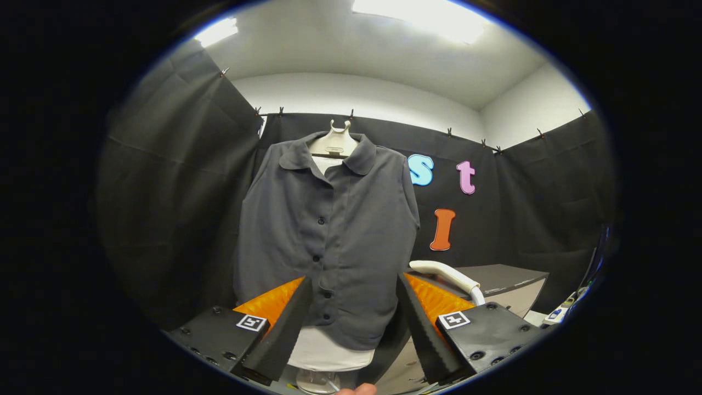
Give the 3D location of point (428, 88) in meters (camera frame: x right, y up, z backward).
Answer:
(1.007, 1.858, -1.846)

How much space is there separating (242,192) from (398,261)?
103.2 centimetres

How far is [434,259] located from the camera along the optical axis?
103.0 centimetres

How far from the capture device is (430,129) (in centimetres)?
122.1

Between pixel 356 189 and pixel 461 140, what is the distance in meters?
1.288

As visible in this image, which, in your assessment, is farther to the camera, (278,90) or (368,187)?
(278,90)

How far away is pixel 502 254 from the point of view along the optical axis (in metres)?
0.992

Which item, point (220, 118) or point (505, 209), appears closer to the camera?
point (220, 118)

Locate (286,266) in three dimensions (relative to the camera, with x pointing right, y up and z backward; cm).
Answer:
(-15.8, -16.3, -36.7)

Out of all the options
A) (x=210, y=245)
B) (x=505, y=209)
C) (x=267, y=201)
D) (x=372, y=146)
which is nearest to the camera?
(x=267, y=201)

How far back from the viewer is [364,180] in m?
0.436

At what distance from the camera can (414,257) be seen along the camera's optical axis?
1035 mm

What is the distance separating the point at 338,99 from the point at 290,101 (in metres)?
0.559

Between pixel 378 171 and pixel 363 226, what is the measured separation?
16.3cm

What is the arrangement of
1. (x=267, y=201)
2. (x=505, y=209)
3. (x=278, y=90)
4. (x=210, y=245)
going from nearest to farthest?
(x=267, y=201), (x=210, y=245), (x=505, y=209), (x=278, y=90)

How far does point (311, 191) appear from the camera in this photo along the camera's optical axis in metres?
0.416

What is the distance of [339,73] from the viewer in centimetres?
182.6

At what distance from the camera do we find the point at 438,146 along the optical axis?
1.175 m

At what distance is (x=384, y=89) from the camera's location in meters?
1.805

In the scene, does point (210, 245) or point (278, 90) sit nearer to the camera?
point (210, 245)

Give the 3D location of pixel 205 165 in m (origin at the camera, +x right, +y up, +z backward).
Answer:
(-0.745, 0.220, -0.637)

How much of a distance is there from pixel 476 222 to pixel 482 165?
1.773 ft

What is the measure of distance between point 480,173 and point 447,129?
1.713ft
